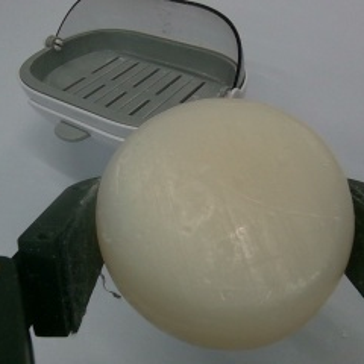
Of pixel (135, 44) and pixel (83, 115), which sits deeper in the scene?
pixel (135, 44)

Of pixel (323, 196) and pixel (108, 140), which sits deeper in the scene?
pixel (108, 140)

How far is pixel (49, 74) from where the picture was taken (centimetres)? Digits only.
20

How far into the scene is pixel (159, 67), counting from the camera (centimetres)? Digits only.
19

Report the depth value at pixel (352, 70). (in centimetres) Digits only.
21

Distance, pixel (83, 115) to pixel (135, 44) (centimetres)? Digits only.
7

